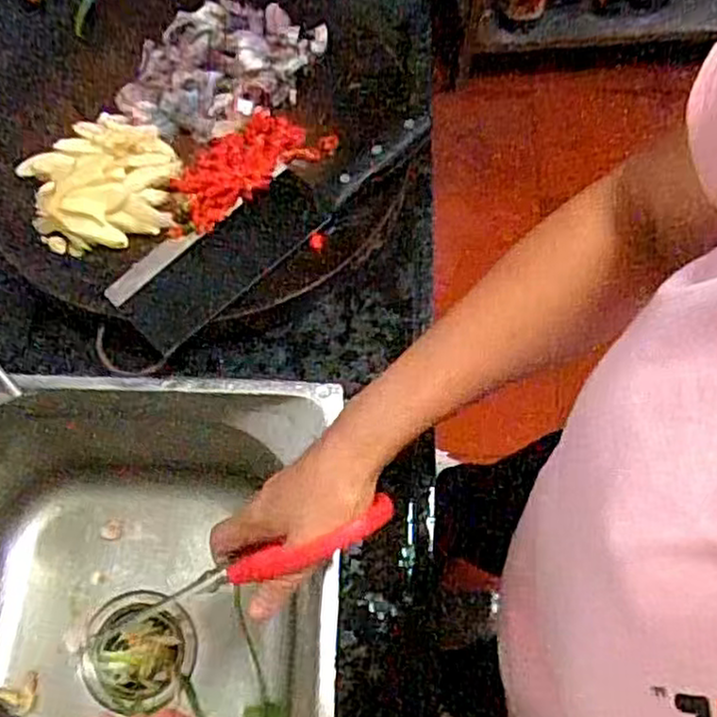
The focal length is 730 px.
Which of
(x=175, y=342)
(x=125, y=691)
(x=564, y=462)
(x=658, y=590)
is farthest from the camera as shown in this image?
(x=125, y=691)

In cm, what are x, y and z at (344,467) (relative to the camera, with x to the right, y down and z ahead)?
(-0.9, 6.5, 42.6)

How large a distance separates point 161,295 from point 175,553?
0.908ft

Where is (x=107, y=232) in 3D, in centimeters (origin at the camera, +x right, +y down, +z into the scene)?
(-20.3, -10.0, 57.7)

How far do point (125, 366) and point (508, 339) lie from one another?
311 millimetres

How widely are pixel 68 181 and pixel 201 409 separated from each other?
211 mm

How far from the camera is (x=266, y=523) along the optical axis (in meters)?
0.436

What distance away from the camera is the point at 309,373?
60.0 cm

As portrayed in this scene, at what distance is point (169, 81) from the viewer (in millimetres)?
629

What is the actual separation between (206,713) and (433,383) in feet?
1.426

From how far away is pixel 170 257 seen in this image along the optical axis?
0.584 metres

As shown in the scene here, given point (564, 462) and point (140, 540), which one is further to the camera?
point (140, 540)

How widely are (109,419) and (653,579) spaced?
49.6 centimetres

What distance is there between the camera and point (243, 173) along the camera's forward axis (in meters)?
0.606

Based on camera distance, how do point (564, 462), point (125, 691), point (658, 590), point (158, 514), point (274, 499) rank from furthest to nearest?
point (158, 514) > point (125, 691) > point (274, 499) > point (564, 462) > point (658, 590)

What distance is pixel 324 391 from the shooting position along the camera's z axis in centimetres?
58.5

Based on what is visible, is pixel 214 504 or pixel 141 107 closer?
pixel 141 107

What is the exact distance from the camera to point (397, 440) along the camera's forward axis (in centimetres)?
42.2

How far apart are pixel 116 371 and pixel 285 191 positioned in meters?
0.203

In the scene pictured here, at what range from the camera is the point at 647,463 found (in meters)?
0.265

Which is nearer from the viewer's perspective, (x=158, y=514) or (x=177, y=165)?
(x=177, y=165)

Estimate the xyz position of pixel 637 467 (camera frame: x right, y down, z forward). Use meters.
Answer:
(0.100, 0.040, 0.268)

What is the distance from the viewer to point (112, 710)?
2.102ft
